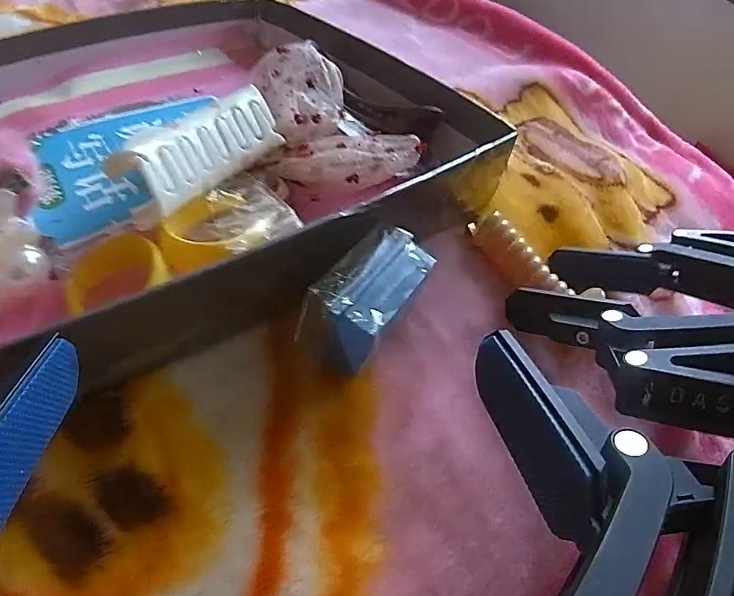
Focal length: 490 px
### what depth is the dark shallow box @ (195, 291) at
~5.0 inches.

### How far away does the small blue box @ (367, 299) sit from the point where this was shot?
~5.9 inches.

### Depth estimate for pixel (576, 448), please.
~3.1 inches.

